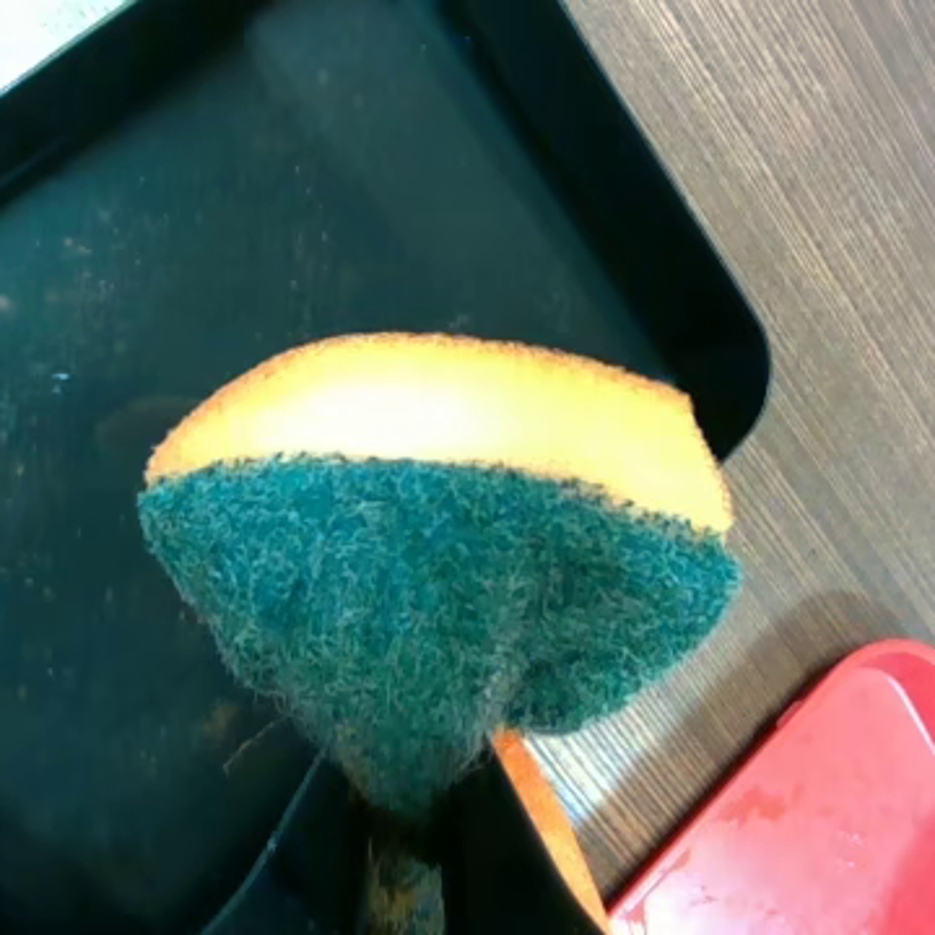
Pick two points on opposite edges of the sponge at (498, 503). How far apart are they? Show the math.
Real size ≈ 5.0 cm
Opposite edges: (222, 653), (686, 402)
Size in pixels = √((686 − 222)² + (653 − 402)²) = 528 px
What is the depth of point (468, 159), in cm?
25.5
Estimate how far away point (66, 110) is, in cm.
20.4
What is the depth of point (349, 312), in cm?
24.4
